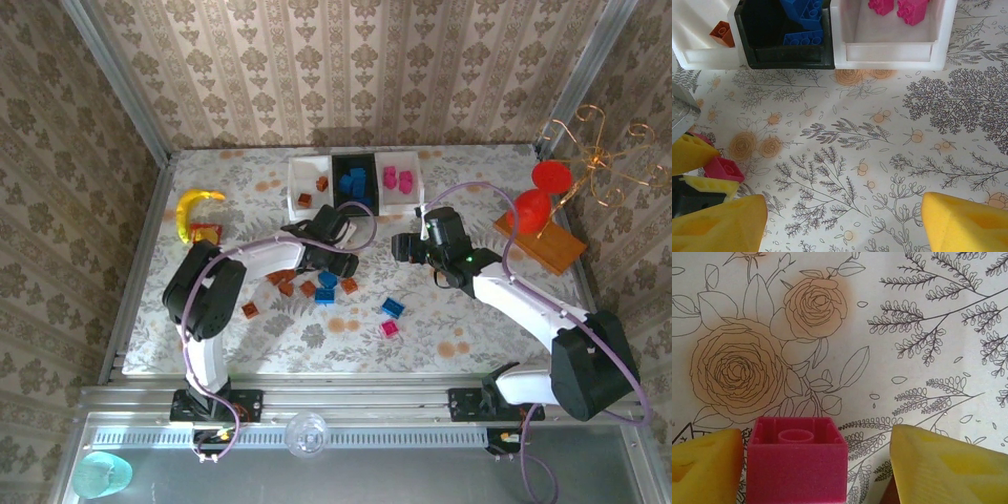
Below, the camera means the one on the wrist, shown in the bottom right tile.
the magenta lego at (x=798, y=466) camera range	0.08 m
